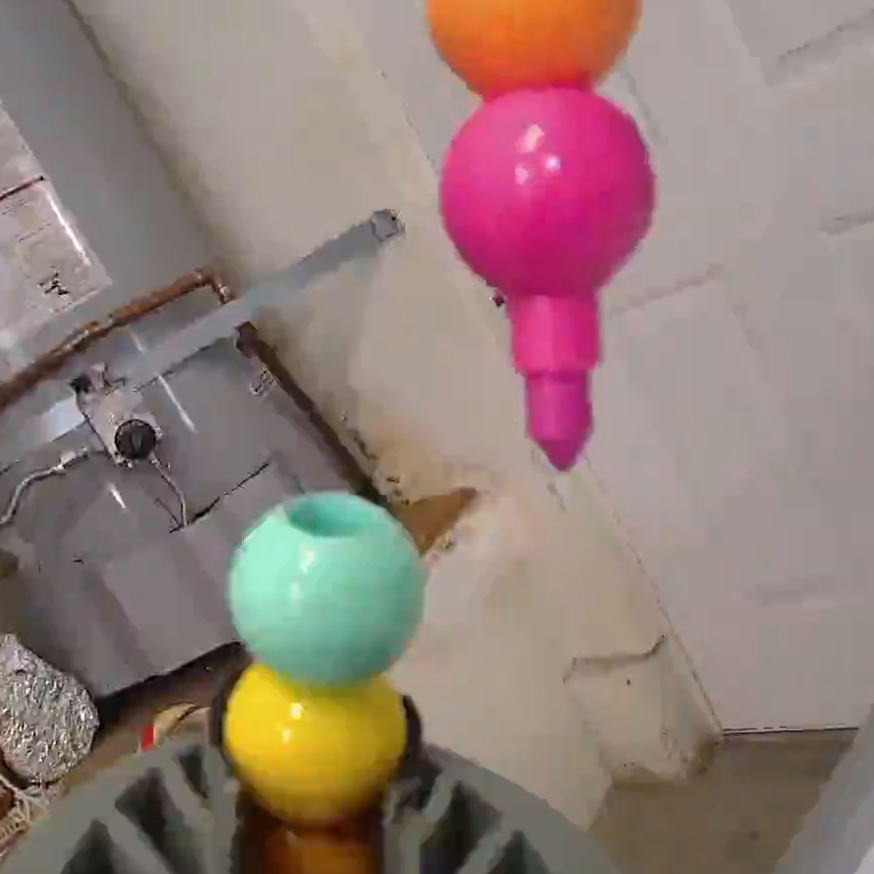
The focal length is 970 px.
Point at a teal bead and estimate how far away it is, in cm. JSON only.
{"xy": [327, 572], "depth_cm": 10.1}
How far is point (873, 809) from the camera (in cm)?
35.6
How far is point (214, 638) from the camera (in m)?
1.35
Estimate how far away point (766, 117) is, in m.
1.11
